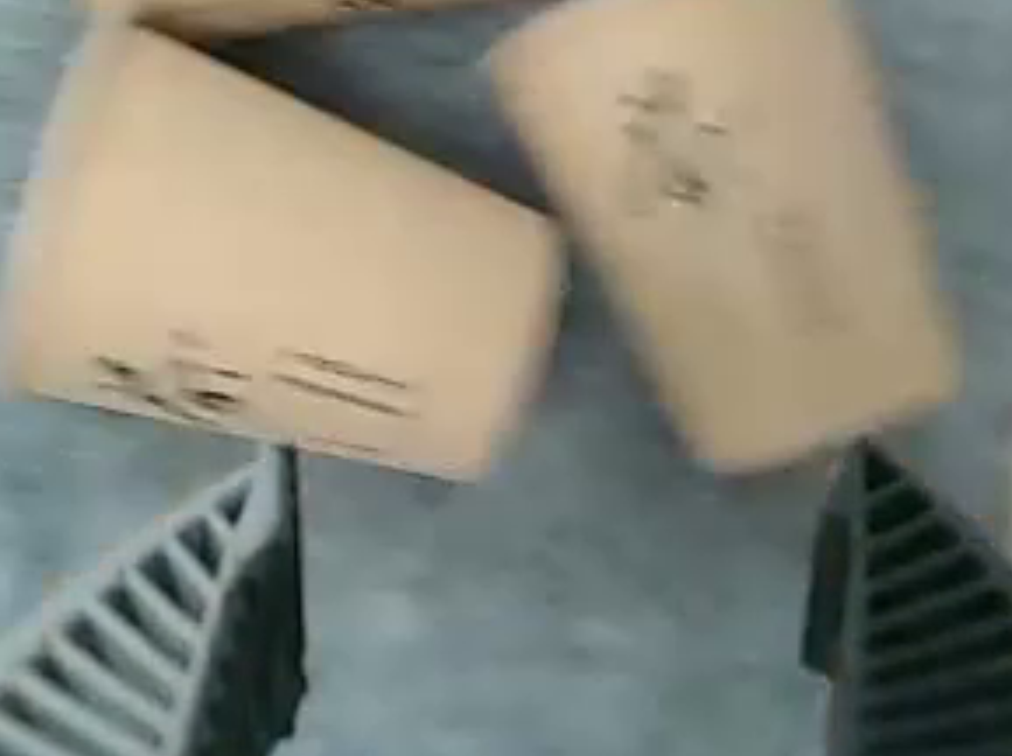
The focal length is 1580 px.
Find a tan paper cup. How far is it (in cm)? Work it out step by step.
Location: (695, 113)
Edge pixels: (597, 259), (894, 145)
Apparent size = √((894 - 597)² + (259 - 145)²) = 318 px
Physical size ≈ 5.9 cm
Distance from the camera = focal length × physical size / apparent size = 1580 × 5.9 / 318 = 29.3 cm
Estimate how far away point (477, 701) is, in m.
0.300
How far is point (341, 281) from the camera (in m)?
0.265
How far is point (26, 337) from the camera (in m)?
0.255
